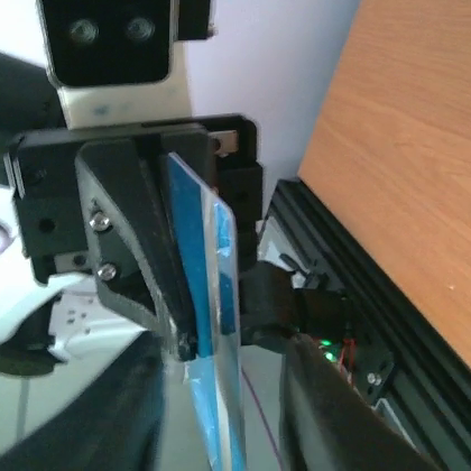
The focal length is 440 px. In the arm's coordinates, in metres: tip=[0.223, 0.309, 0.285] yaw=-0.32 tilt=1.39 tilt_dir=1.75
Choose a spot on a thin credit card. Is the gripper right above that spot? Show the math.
Thin credit card: at (212, 367)
Where the gripper would land: (229, 349)
Error right in the image ~ -0.005 m
Error up in the image ~ -0.003 m
Image right, in the arm's axes = (cos(yaw), sin(yaw)) = (cos(-0.32), sin(-0.32)) = (0.949, -0.315)
Image up, in the arm's axes = (-sin(yaw), cos(yaw)) = (0.315, 0.949)
Move = error right * image right + error up * image up = -0.005 * (0.949, -0.315) + (-0.003) * (0.315, 0.949) = (-0.006, -0.001) m
Target = tip + move = (0.223, 0.309) + (-0.006, -0.001) = (0.217, 0.308) m
Distance to move = sqrt((-0.006)**2 + (-0.001)**2) = 0.006 m
Lined up (within 0.02 m)? 0.006 < 0.02, so yes
